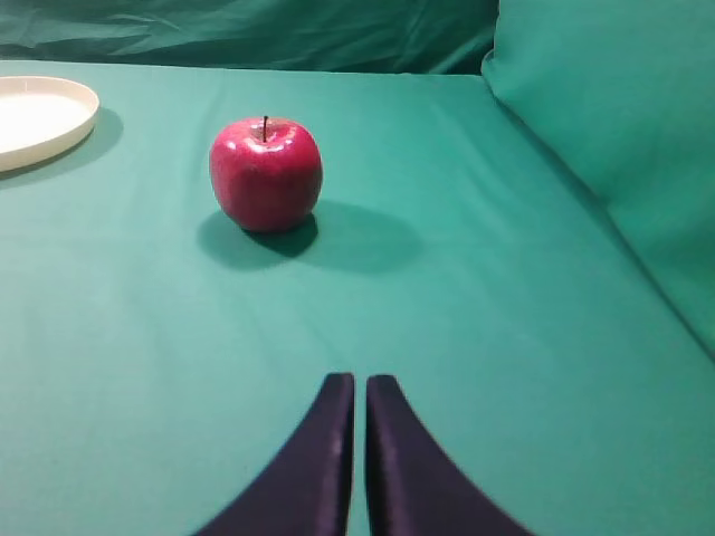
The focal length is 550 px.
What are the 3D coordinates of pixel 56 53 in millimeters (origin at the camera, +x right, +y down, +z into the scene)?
(-377, -259, 700)

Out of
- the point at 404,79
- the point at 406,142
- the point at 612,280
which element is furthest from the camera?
the point at 404,79

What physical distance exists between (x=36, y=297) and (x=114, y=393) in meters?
0.101

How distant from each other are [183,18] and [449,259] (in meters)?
0.497

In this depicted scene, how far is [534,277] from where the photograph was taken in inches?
14.55

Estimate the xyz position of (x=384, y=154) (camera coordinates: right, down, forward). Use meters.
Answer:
(0.026, -0.096, 0.505)

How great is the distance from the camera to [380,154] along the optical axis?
1.656 feet

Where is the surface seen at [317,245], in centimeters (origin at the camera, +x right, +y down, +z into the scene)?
(-2.7, -1.0, 39.0)

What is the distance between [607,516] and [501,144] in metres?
0.365

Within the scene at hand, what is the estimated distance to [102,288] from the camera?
347mm

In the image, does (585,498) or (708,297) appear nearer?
(585,498)

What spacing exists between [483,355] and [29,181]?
0.378 meters

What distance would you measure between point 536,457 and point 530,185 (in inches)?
10.40

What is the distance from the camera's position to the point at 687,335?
33.0 centimetres

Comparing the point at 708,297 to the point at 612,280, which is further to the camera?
the point at 612,280

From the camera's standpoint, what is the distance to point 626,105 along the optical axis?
1.242 ft

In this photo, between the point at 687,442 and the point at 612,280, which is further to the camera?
the point at 612,280

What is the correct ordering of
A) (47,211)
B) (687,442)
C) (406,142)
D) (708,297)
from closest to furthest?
(687,442)
(708,297)
(47,211)
(406,142)

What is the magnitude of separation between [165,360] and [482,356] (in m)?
0.175

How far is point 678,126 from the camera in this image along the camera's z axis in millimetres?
333

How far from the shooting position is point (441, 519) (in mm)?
68

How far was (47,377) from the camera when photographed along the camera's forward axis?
11.41 inches

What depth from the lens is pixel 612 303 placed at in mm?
351
